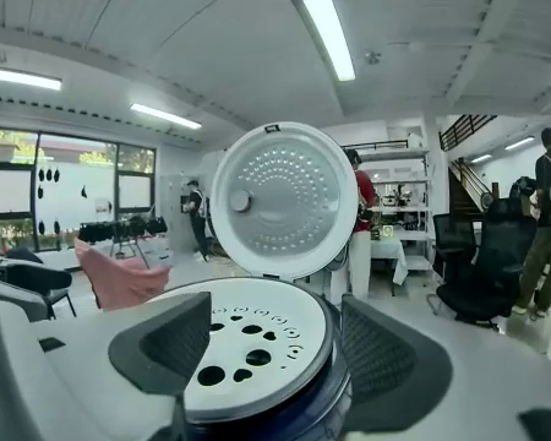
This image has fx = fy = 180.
Find the depth of the point at [157, 226]. Measure in feet. Just the number.
9.5

Find the depth of the point at [190, 72]. Measure in feet. Just the number.
6.1

Find the depth of the point at [339, 217]. Measure in feet. Just the number.
0.9

Find the depth of the point at [344, 58]. Measure in feet. Just the number.
4.5

Find the depth of the point at [143, 273]. Measure in feet. Just the number.
4.2

